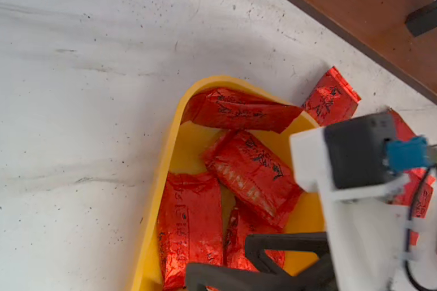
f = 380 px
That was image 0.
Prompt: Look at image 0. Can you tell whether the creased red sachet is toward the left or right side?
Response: right

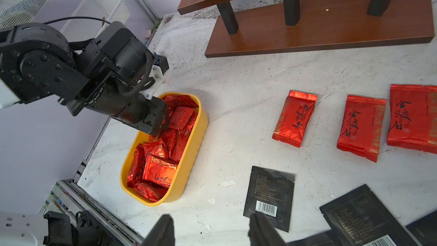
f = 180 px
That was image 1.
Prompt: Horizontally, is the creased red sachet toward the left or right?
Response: left

